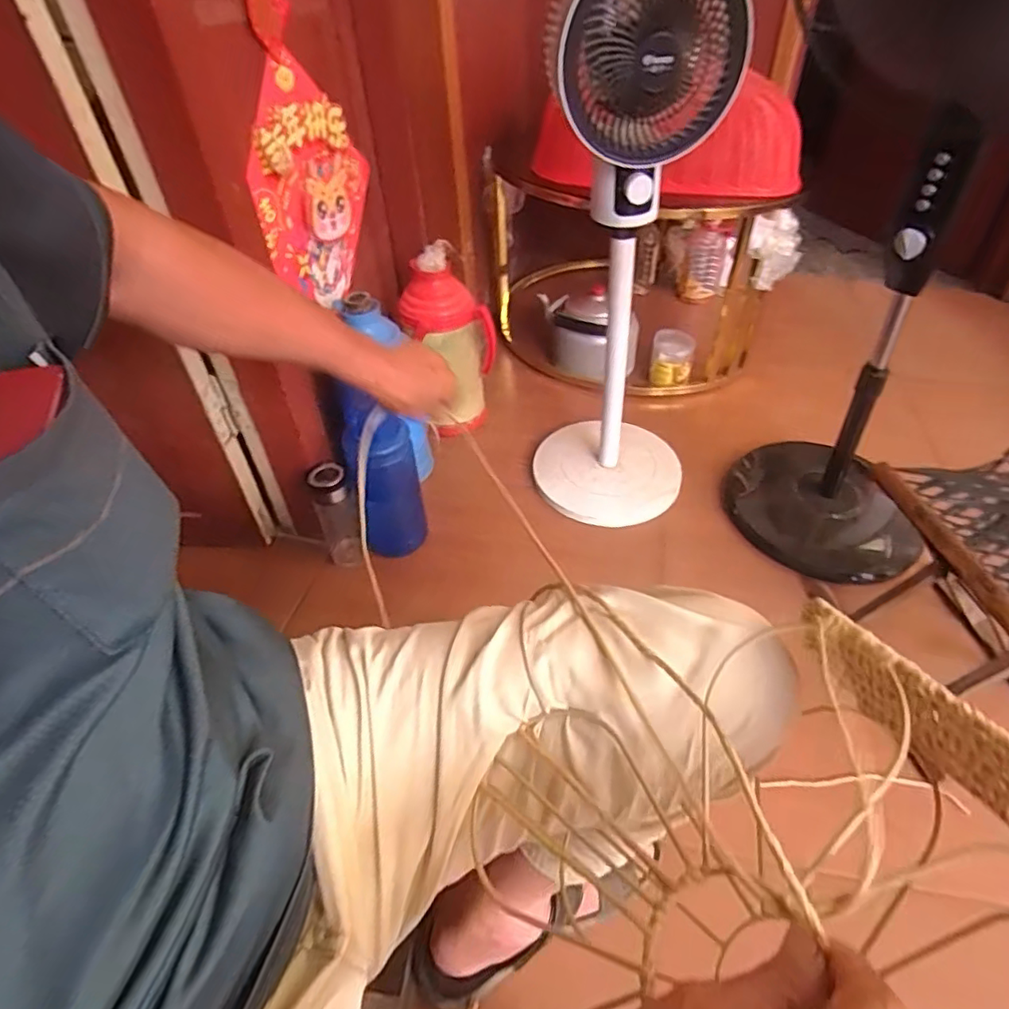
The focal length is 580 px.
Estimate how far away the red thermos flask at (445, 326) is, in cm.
118.5
